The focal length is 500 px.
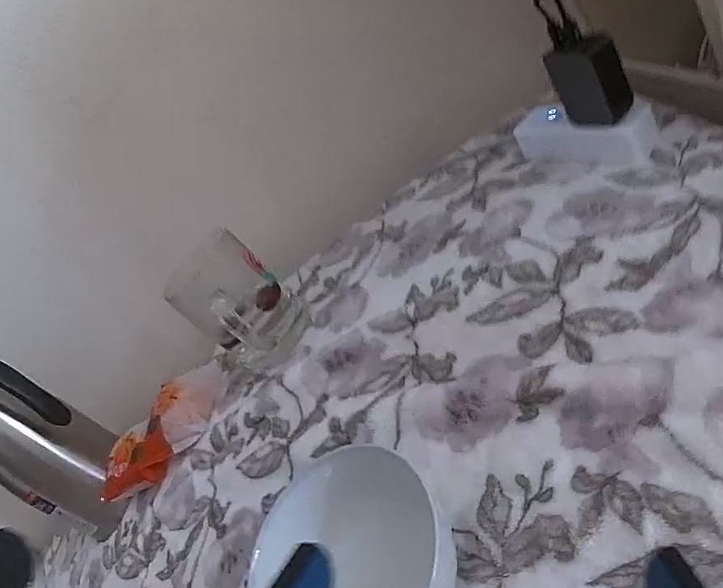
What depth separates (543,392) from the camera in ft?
0.780

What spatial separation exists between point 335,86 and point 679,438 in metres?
0.461

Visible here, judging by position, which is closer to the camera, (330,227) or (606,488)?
(606,488)

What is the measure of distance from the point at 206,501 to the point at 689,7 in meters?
0.751

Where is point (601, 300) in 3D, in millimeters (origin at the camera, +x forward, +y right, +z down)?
(257, 132, 0)

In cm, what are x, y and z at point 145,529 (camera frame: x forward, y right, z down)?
(42.8, -22.8, 21.3)

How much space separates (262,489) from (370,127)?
14.76 inches

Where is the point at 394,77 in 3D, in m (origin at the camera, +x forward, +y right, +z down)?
(0.503, 0.022, -0.234)

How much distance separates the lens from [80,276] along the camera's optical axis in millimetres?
534

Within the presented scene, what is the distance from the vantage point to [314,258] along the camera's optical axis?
1.775ft

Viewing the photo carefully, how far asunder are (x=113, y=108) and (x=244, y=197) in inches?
7.33

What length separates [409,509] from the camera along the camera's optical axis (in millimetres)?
210

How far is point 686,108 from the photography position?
341 mm

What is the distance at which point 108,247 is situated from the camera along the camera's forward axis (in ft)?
1.738

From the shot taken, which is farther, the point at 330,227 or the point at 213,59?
the point at 330,227

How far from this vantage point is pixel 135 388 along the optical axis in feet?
2.004

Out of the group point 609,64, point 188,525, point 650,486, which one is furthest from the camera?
point 188,525

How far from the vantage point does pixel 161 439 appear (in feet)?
1.464

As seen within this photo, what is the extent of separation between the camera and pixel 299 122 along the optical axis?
20.19 inches

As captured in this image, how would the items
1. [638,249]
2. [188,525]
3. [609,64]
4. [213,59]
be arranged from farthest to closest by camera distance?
[213,59] → [188,525] → [609,64] → [638,249]

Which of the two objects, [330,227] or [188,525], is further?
[330,227]

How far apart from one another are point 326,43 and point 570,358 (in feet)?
1.336

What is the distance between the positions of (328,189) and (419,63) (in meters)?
0.168
